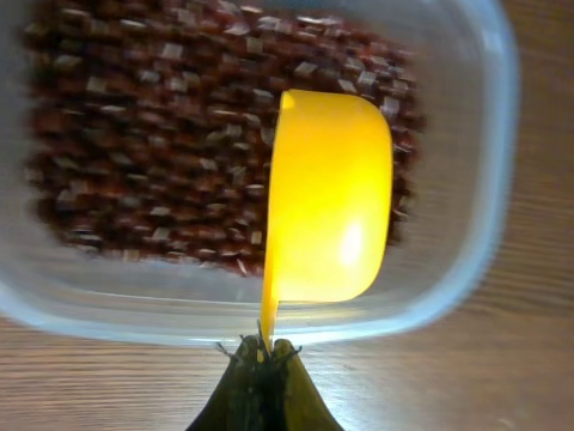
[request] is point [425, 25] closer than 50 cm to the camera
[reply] yep
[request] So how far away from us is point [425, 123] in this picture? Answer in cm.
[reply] Point [425, 123] is at a depth of 20.4 cm.
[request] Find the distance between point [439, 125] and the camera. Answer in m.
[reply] The camera is separated from point [439, 125] by 0.207 m.
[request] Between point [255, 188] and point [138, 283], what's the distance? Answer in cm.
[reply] In the real scene, point [255, 188] and point [138, 283] are separated by 7.0 cm, point to point.
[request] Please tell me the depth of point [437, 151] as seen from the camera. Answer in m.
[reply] From where the picture was taken, point [437, 151] is about 0.207 m away.
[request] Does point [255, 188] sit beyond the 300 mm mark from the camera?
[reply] nope
